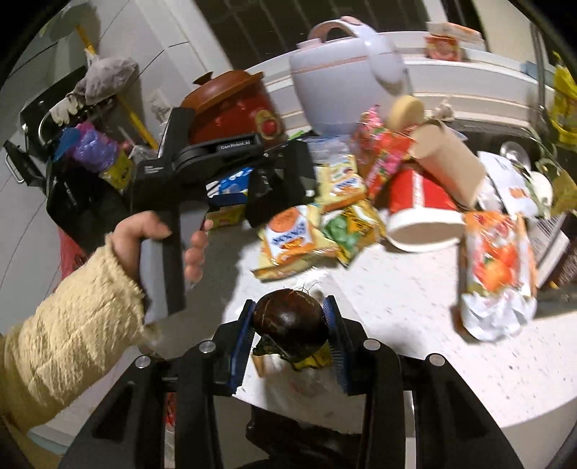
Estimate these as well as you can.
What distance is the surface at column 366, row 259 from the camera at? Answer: 212 mm, roughly.
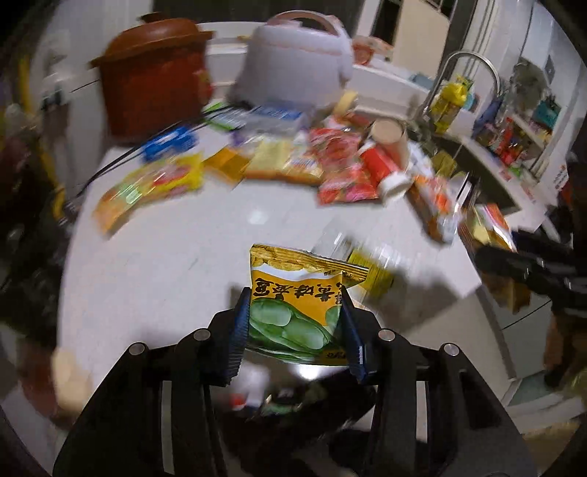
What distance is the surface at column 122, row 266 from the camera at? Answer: 179 mm, roughly.
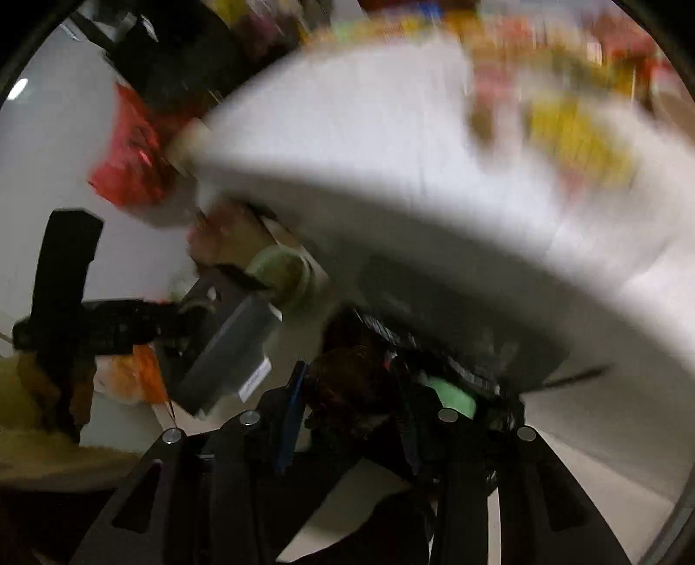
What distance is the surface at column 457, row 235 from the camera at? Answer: 84 mm, roughly.
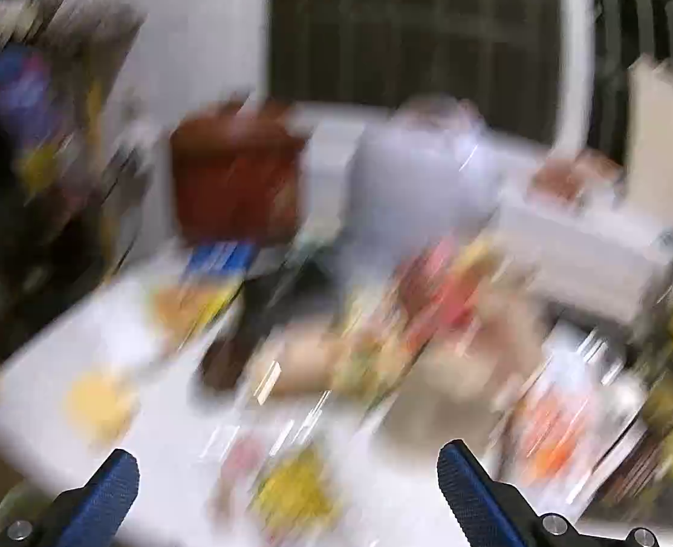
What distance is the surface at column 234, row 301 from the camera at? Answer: 401 mm, roughly.
